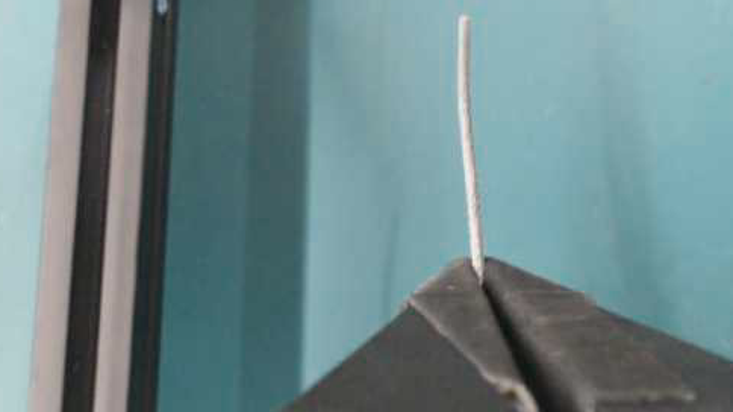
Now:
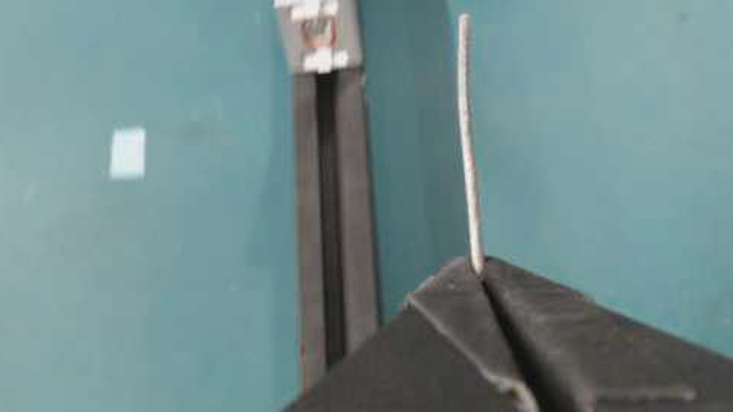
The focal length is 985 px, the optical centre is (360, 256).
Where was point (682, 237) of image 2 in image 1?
[552, 205]
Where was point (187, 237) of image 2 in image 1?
out of view
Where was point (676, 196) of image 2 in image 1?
[556, 147]
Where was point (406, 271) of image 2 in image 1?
[215, 216]
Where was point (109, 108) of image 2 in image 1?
out of view
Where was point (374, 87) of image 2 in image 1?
out of view
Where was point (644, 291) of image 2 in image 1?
hidden
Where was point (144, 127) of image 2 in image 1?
out of view
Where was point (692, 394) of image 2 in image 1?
on the gripper
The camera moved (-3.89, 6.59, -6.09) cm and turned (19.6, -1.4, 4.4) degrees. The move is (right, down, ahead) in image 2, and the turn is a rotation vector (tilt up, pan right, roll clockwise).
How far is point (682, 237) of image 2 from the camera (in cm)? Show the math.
Same point in image 1: (552, 205)
Lens distortion: small
With the camera's turn undone = (552, 205) rotated by (-19.6, 1.4, -4.4) degrees = (594, 534)
Parallax in y = 534 − 237 = 297 px
Pixels from centre = 534 − 256 = 278 px
Depth = (focal length × move down − pixels from centre × move ahead) / parallax = (985 × 6.59 − 278 × (-6.09)) / 297 = (6491.15 − (-1693.02)) / 297 = 8184.17 / 297 = 27.6 cm
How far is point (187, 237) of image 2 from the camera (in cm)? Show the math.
Same point in image 1: out of view, so can't triangulate
Estimated depth ≈ 29.4 cm
